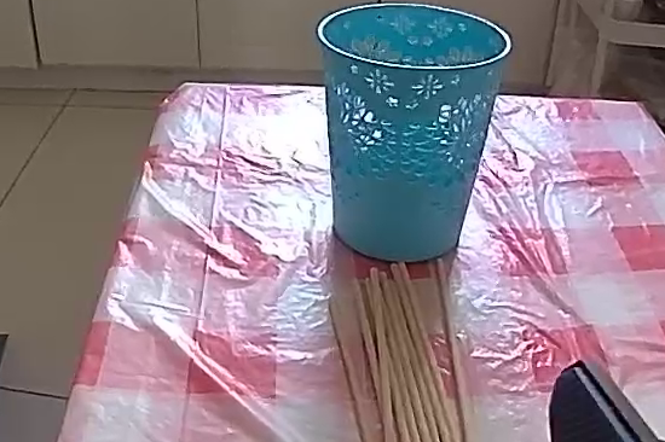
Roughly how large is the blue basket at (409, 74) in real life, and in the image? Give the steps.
True size ≈ 19.3 cm
Edges: (411, 4), (432, 258)
Apparent size = sqrt((432 - 411)^2 + (258 - 4)^2) = 255 px
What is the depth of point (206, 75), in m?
1.59
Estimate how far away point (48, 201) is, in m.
1.33
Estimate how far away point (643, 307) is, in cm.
48.0
